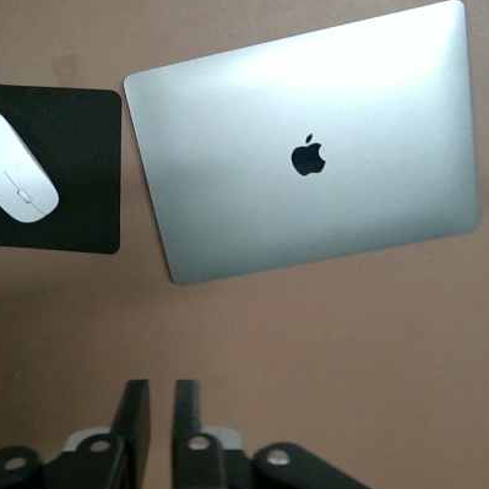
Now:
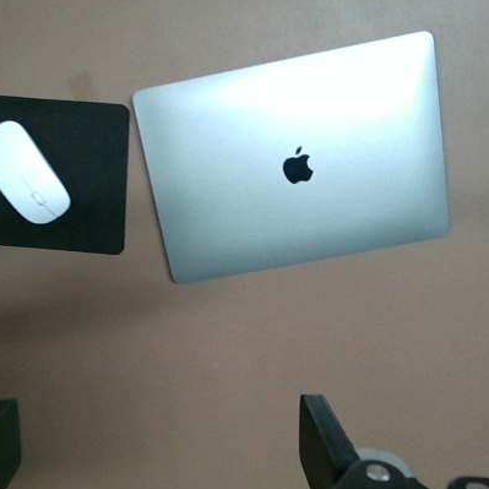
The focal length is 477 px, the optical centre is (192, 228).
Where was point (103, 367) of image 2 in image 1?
[101, 372]
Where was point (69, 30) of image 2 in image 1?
[51, 8]
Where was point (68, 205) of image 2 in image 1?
[56, 202]
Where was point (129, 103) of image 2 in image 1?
[120, 89]
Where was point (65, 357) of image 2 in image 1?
[61, 361]
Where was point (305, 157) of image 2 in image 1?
[316, 146]
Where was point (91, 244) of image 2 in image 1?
[84, 243]
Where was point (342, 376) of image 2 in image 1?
[357, 382]
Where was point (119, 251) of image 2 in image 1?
[114, 251]
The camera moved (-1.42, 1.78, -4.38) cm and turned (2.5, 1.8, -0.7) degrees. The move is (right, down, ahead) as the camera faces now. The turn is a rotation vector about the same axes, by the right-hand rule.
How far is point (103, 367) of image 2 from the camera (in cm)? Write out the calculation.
Same point in image 1: (101, 372)
Lens distortion: small
Without the rotation = (101, 372) rotated by (-2.5, -1.8, 0.7) degrees = (82, 395)
Parallax in y = 395 − 367 = 28 px
Pixels from centre = 395 − 228 = 167 px
Depth = (focal length × move down − pixels from centre × move ahead) ÷ parallax = (477 × 1.78 − 167 × (-4.38)) ÷ 28 = (849.06 − (-731.46)) ÷ 28 = 1580.52 ÷ 28 = 56.4 cm
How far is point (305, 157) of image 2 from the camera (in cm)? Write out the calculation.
Same point in image 1: (316, 146)
Lens distortion: small
Without the rotation = (316, 146) rotated by (-2.5, -1.8, 0.7) degrees = (300, 169)
Parallax in y = 169 − 157 = 12 px
Pixels from centre = 169 − 228 = -59 px
Depth = (focal length × move down − pixels from centre × move ahead) ÷ parallax = (477 × 1.78 − (-59) × (-4.38)) ÷ 12 = (849.06 − 258.42) ÷ 12 = 590.64 ÷ 12 = 49.2 cm
